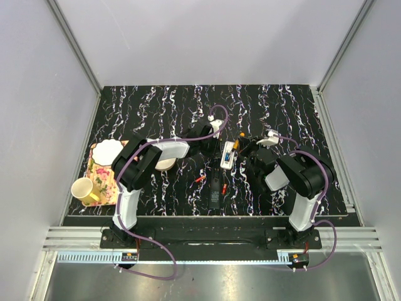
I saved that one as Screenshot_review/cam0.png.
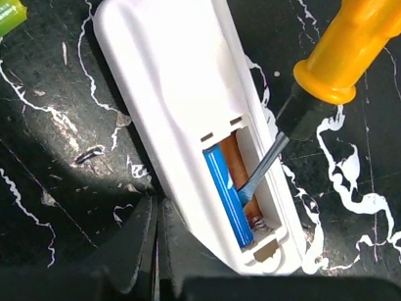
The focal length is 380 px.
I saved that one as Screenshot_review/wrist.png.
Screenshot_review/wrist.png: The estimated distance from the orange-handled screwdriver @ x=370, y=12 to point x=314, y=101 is 3 cm.
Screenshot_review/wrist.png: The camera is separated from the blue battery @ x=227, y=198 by 15 cm.
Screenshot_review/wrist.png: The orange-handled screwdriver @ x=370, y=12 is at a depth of 10 cm.
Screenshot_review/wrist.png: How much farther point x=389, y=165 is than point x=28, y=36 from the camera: 10 cm.
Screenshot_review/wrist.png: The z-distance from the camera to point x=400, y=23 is 10 cm.
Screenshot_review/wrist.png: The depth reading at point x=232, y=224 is 15 cm.
